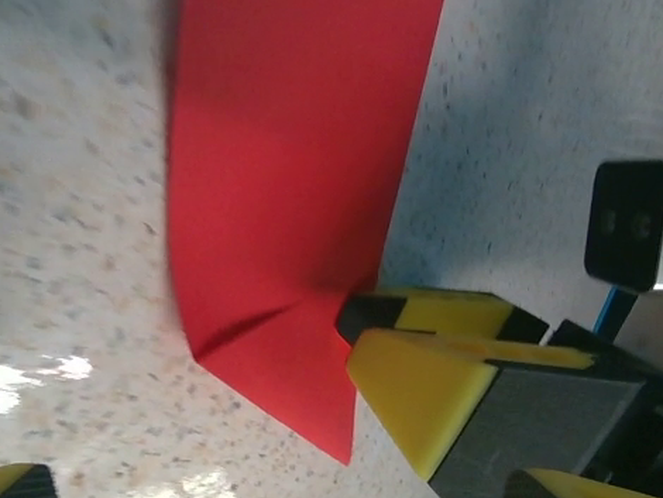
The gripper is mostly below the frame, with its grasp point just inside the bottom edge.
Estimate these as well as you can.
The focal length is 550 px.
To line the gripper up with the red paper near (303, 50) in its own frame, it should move 6 mm to the right and 64 mm up.
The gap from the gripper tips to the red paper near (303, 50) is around 105 mm.
